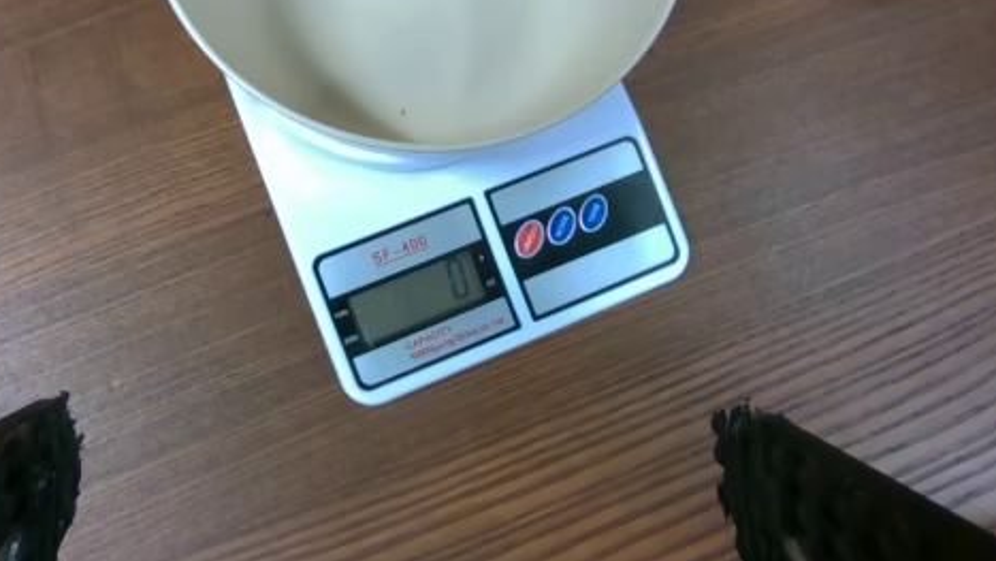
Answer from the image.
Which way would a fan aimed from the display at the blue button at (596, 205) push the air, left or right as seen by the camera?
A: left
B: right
B
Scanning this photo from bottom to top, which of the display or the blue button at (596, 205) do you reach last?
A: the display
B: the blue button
B
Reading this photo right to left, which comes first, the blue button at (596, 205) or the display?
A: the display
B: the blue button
B
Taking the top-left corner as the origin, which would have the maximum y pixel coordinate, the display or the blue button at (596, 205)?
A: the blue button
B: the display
B
